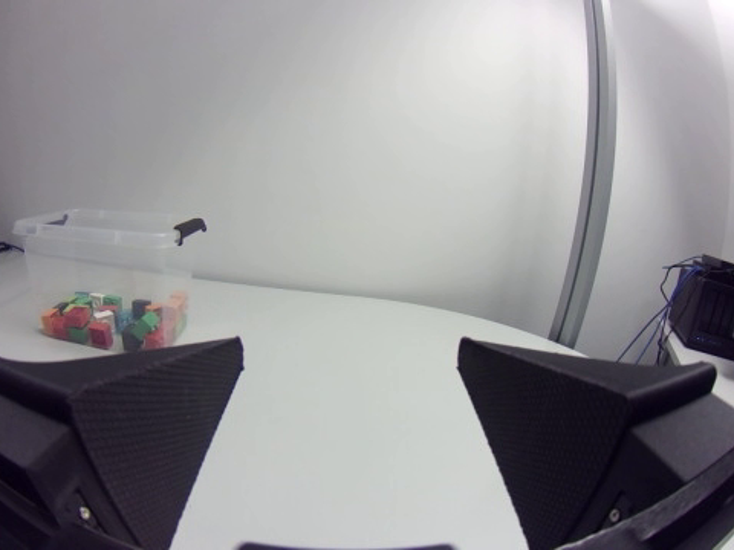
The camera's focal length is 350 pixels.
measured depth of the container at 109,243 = 0.32 m
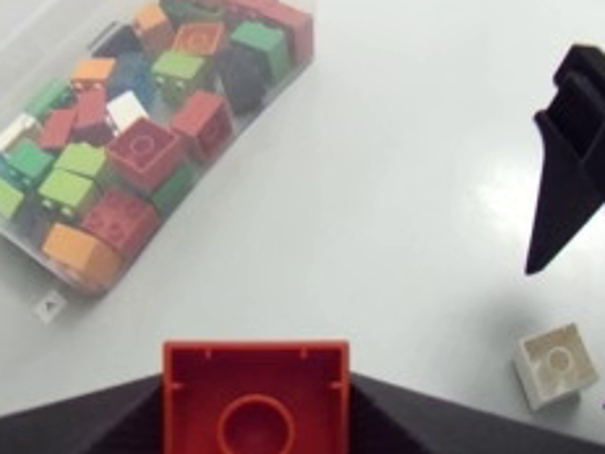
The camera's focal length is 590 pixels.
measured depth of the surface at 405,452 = 0.07 m
